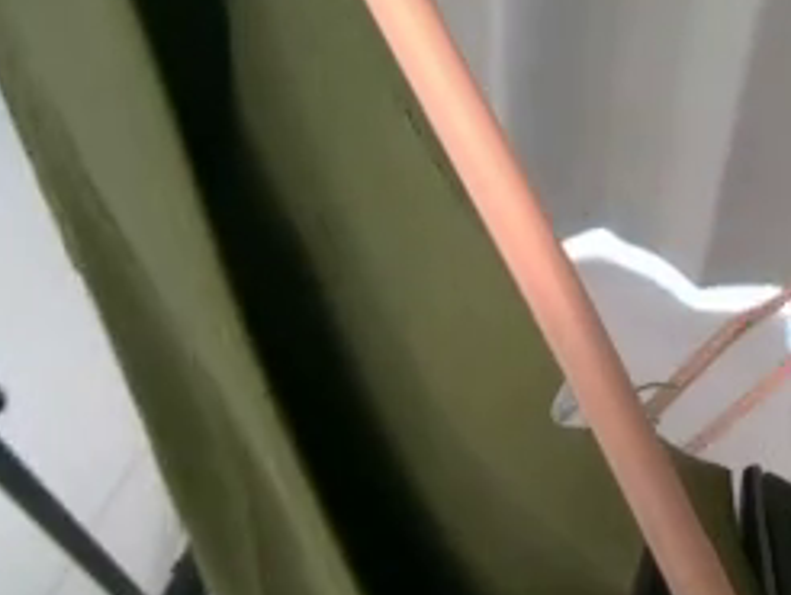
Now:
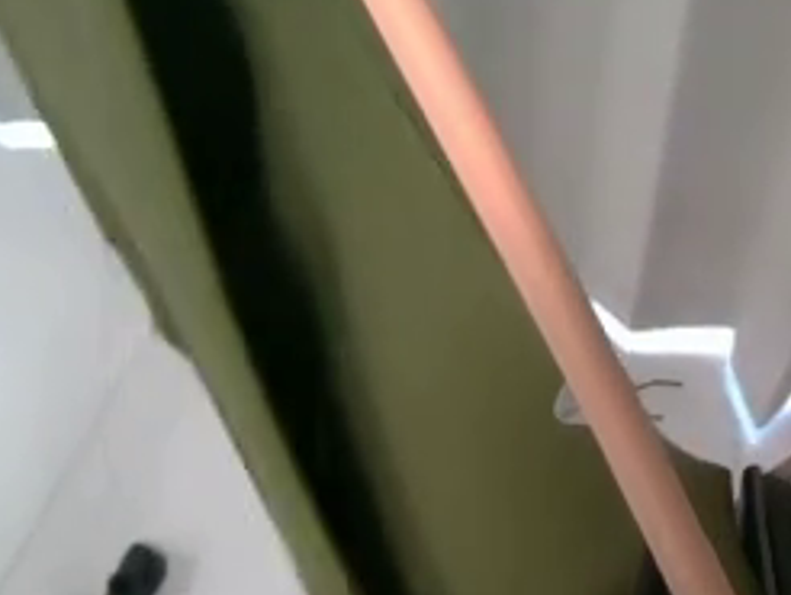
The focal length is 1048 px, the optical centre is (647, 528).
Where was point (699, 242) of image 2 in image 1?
[769, 196]
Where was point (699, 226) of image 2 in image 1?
[770, 180]
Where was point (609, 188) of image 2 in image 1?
[686, 142]
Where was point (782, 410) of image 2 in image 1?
out of view
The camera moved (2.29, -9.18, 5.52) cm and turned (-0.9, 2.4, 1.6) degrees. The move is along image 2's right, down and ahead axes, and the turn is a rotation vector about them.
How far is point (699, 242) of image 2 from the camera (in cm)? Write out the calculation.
In image 1: (769, 196)
Lens distortion: small
Without the rotation = (769, 196) rotated by (0.9, -2.4, -1.6) degrees = (716, 176)
Shift in y = 176 − 242 = -66 px
Pixels from centre = 176 − 528 = -352 px
Depth = (focal length × move down − pixels from centre × move ahead) / shift = (1048 × (-9.18) − (-352) × 5.52) / (-66) = (-9620.64 − (-1943.04)) / (-66) = -7677.6 / (-66) = 116.3 cm
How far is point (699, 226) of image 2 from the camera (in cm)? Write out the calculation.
In image 1: (770, 180)
Lens distortion: small
Without the rotation = (770, 180) rotated by (0.9, -2.4, -1.6) degrees = (716, 160)
Shift in y = 160 − 226 = -66 px
Pixels from centre = 160 − 528 = -368 px
Depth = (focal length × move down − pixels from centre × move ahead) / shift = (1048 × (-9.18) − (-368) × 5.52) / (-66) = (-9620.64 − (-2031.36)) / (-66) = -7589.28 / (-66) = 115.0 cm
